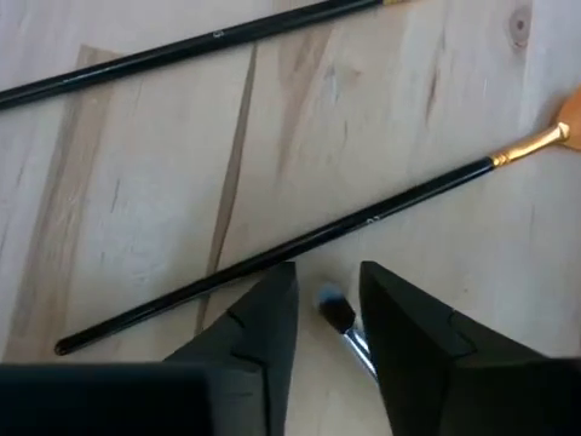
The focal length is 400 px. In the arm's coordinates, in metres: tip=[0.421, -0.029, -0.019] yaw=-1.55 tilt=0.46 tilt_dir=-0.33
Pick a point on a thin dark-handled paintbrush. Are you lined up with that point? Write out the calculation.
Thin dark-handled paintbrush: at (573, 132)
Spot straight below the gripper: (335, 281)
Error right in the picture ≈ 0.071 m
Error up in the picture ≈ 0.044 m
Picture right, in the arm's axes = (cos(yaw), sin(yaw)) = (cos(-1.55), sin(-1.55)) = (0.021, -1.000)
Picture up, in the arm's axes = (-sin(yaw), cos(yaw)) = (1.000, 0.021)
Move = error right × picture right + error up × picture up = 0.071 × (0.021, -1.000) + 0.044 × (1.000, 0.021) = (0.045, -0.070) m
New position = tip + move = (0.421, -0.029) + (0.045, -0.070) = (0.466, -0.099) m
Distance to move = √(0.045² + (-0.070)²) = 0.083 m
Lined up (within 0.02 m)? 0.083 ≥ 0.02, so no
